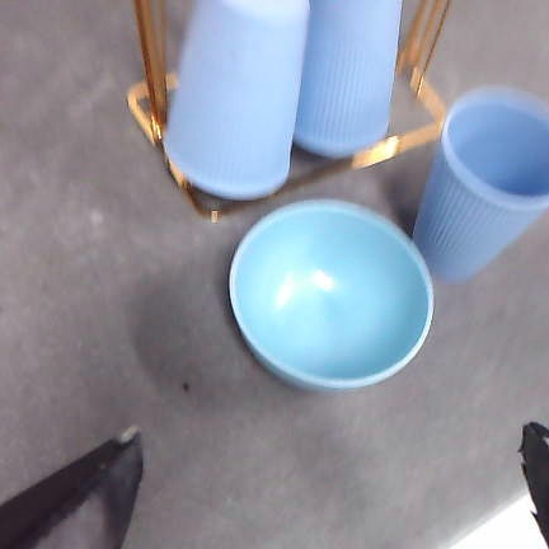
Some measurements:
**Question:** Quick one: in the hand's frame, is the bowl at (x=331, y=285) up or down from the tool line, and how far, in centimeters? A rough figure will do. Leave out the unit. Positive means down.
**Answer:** 5

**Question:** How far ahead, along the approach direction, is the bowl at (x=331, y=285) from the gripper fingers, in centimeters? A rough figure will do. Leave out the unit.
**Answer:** 26

